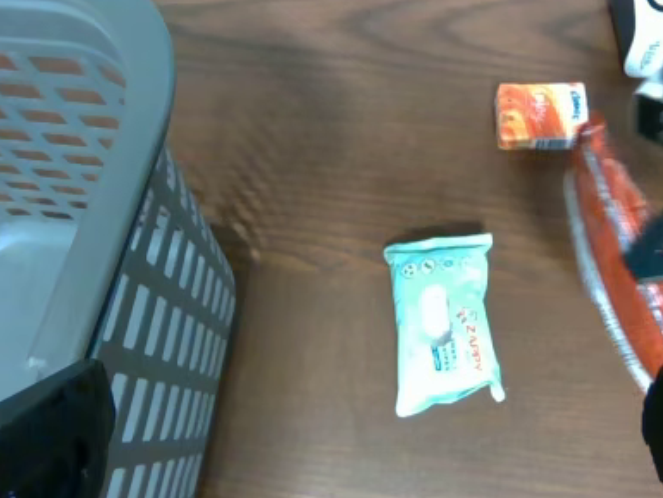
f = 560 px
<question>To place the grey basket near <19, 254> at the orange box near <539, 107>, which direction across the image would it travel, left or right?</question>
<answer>right</answer>
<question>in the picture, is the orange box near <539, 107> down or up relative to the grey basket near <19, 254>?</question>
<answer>up</answer>
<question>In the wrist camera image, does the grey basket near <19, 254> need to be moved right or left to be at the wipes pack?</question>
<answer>right</answer>
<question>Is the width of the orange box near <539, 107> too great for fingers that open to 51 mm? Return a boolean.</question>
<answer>true</answer>
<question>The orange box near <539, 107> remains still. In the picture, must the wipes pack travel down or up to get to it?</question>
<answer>up</answer>
